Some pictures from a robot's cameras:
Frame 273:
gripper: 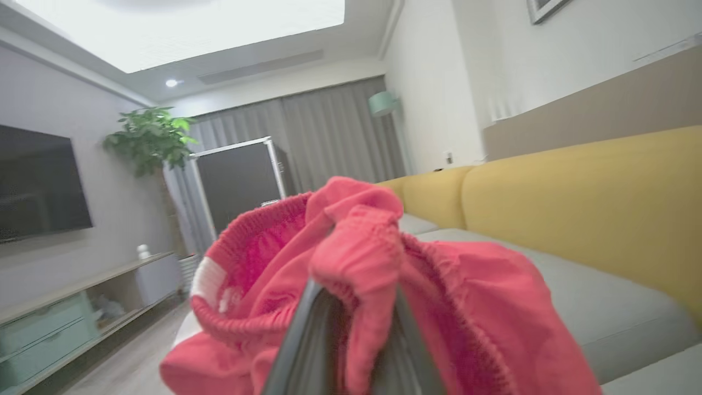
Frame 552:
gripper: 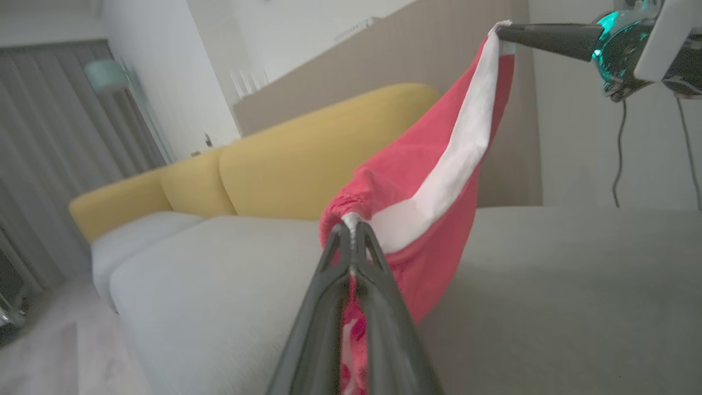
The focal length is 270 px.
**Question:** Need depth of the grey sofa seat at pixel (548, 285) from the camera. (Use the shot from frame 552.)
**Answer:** 0.33 m

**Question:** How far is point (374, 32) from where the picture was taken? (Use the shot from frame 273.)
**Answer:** 3.00 m

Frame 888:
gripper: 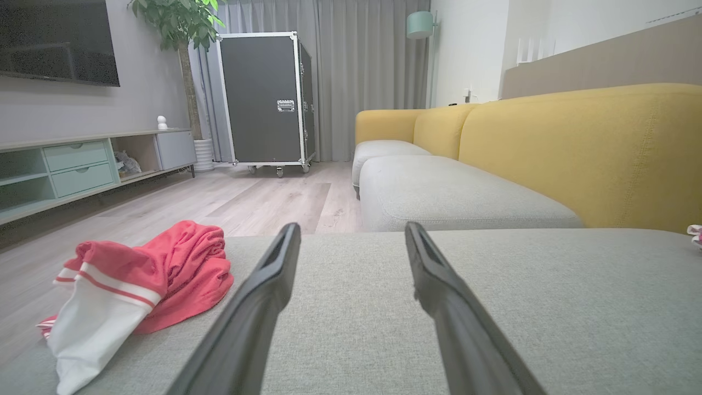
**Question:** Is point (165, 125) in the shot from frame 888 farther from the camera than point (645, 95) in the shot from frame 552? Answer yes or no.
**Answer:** yes

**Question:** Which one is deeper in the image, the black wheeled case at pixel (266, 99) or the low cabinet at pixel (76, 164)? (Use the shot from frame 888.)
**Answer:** the black wheeled case

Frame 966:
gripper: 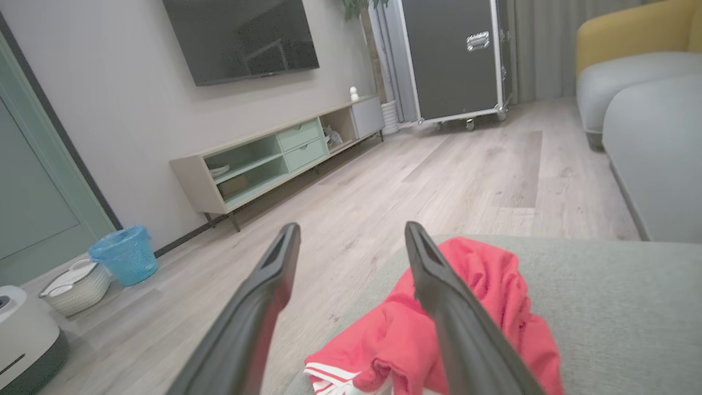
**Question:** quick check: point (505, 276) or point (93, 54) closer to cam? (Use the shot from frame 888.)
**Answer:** point (505, 276)

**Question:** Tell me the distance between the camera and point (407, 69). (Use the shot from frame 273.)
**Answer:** 2.74 m

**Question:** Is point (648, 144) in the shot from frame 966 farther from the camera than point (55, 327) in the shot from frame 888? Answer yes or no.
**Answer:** yes

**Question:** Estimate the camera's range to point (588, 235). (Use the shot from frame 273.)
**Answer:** 0.79 m

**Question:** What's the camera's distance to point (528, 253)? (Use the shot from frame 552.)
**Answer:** 0.40 m

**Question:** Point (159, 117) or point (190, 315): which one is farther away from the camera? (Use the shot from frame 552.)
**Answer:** point (159, 117)

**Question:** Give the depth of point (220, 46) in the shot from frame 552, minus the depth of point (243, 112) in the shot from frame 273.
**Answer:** -1.89 m

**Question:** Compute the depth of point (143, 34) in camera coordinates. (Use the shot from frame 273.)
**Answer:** 2.15 m

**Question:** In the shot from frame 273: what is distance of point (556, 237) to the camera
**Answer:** 0.91 m

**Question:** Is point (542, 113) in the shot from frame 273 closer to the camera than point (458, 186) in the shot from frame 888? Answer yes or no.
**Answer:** no

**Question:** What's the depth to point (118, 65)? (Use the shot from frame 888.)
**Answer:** 2.18 m

